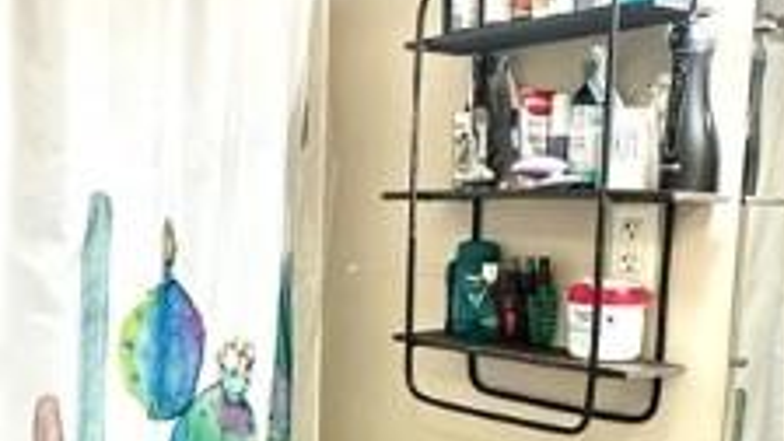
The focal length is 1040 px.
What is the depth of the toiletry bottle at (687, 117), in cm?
128.0
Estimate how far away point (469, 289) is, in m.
1.534
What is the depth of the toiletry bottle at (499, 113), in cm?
149.4
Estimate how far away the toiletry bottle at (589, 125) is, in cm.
134.8
